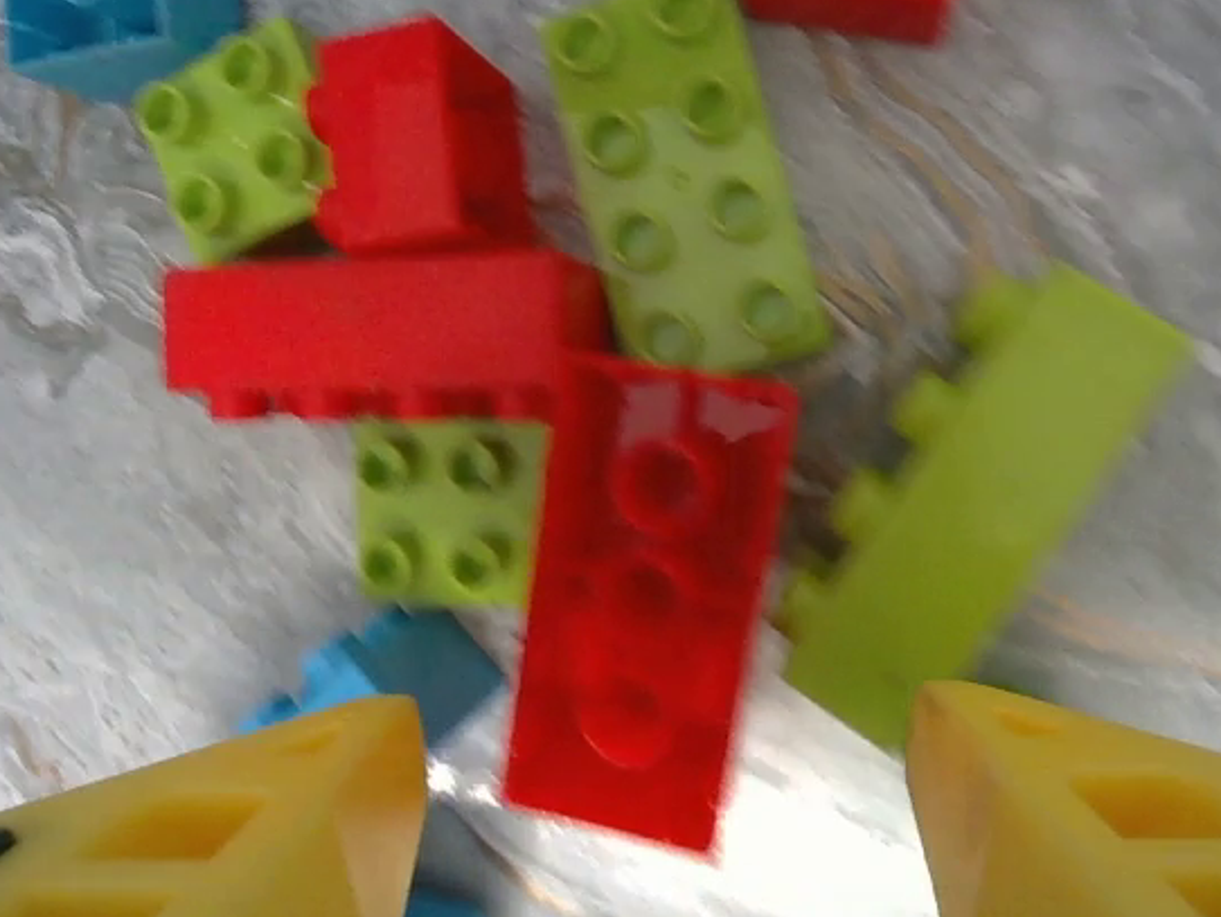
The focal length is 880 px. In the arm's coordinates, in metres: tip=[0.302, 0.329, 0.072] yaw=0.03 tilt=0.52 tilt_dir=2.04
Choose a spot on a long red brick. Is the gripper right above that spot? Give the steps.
Long red brick: at (654, 598)
Spot straight below the gripper: (708, 666)
Gap right in the image: about -0.008 m
Gap up in the image: about 0.009 m
Image right, in the arm's axes = (cos(yaw), sin(yaw)) = (cos(0.03), sin(0.03)) = (1.000, 0.030)
Image up, in the arm's axes = (-sin(yaw), cos(yaw)) = (-0.030, 1.000)
Move = gap right * image right + gap up * image up = -0.008 * (1.000, 0.030) + 0.009 * (-0.030, 1.000) = (-0.008, 0.009) m
New position = tip + move = (0.302, 0.329) + (-0.008, 0.009) = (0.294, 0.338) m
Length of the move = sqrt((-0.008)^2 + 0.009^2) = 0.012 m
Lined up (within 0.02 m)? 0.012 < 0.02, so yes
